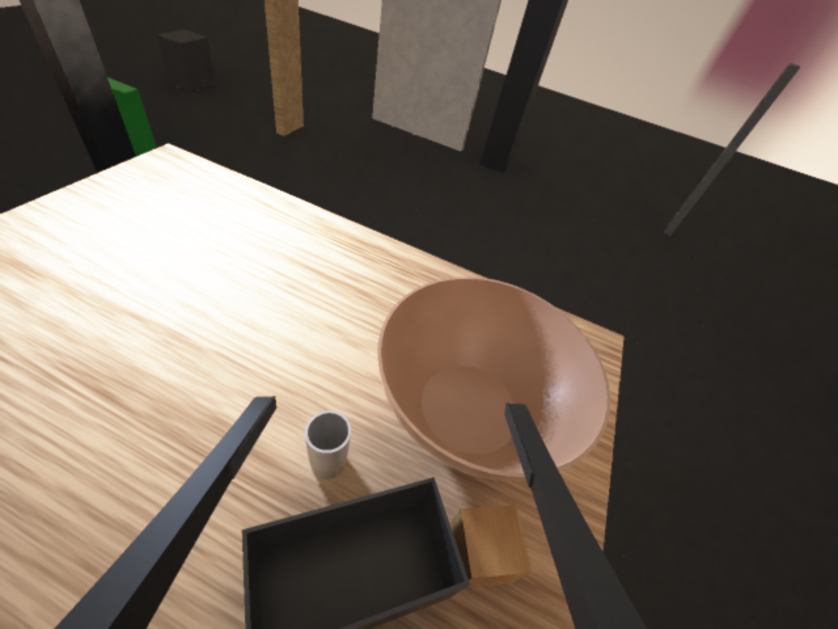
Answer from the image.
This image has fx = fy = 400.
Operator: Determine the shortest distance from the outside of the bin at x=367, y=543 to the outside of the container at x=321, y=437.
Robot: 4.2cm.
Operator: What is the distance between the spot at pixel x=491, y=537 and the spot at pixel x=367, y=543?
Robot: 11.4cm.
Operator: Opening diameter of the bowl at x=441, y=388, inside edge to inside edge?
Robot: 23.4cm.
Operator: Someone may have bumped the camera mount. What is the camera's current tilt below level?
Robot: 47 deg.
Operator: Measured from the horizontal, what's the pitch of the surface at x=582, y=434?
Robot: 69 deg.
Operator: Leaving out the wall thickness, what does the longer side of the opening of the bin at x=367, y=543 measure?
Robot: 15.1cm.
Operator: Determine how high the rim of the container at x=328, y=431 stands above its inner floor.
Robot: 6.8cm.
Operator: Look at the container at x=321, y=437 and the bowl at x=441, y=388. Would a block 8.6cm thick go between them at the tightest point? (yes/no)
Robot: No.
